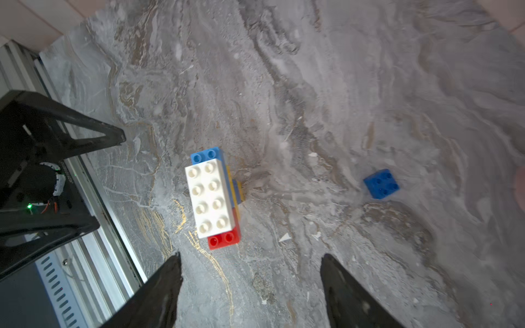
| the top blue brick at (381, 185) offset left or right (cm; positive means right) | 19.0 |
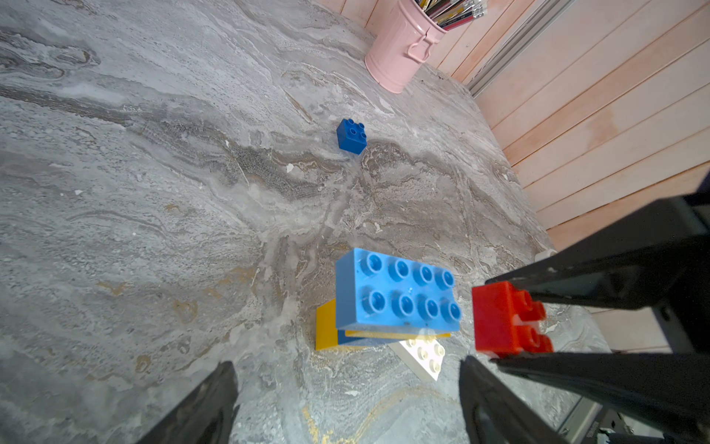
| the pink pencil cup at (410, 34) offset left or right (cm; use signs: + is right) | 9.4 |
